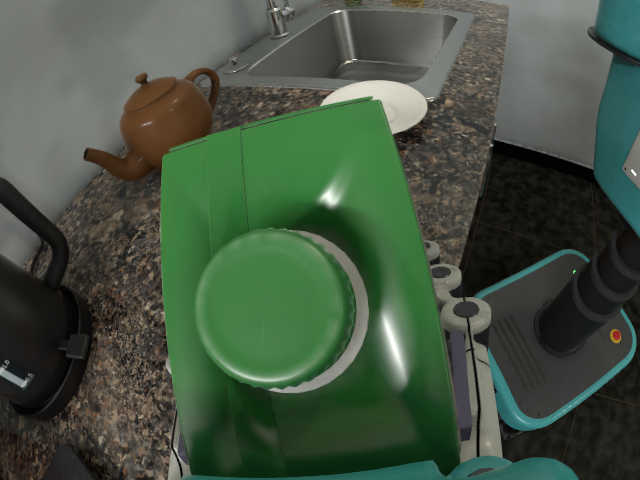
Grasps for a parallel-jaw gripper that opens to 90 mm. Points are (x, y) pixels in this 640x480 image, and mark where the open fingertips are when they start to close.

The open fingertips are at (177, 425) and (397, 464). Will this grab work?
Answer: No

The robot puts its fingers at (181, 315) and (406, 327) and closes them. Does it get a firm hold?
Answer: Yes

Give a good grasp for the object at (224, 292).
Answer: [[268, 435], [303, 193]]

